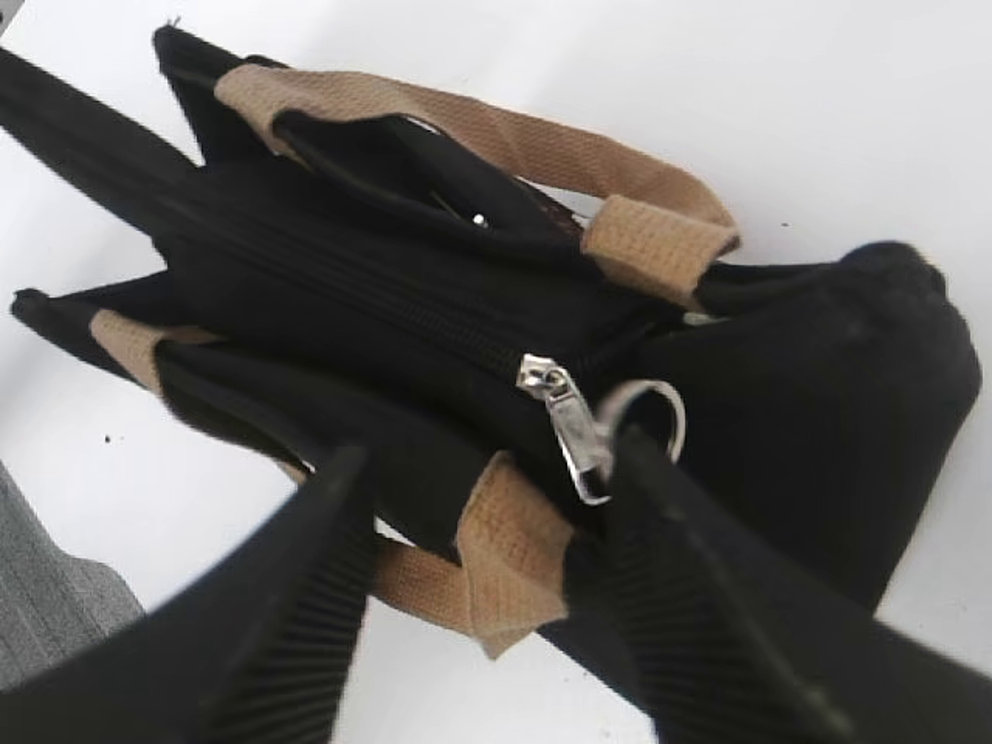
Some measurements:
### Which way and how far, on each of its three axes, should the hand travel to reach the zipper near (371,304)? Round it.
3 cm to the left, 1 cm up and 7 cm forward.

